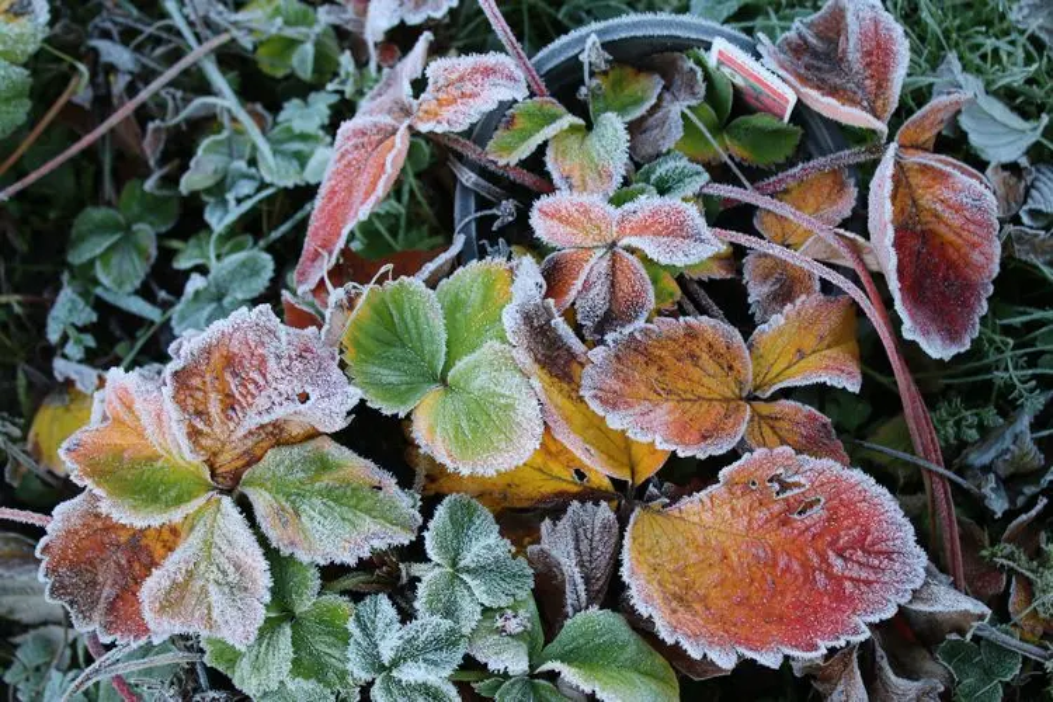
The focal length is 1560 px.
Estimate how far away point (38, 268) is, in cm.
98.5
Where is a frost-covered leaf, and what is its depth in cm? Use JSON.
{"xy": [779, 579], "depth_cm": 66.5}
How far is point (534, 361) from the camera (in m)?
0.690
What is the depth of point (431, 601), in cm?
66.4
